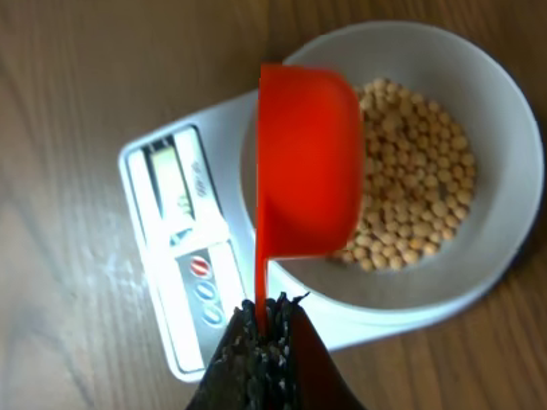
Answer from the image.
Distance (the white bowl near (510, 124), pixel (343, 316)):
123 millimeters.
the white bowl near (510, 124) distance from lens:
176 millimeters.
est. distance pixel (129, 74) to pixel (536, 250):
274 millimeters.
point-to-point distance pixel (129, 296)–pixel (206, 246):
71 millimeters.
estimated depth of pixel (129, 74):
297 millimeters.
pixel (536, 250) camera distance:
240 millimeters.
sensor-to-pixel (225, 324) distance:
252 millimeters.
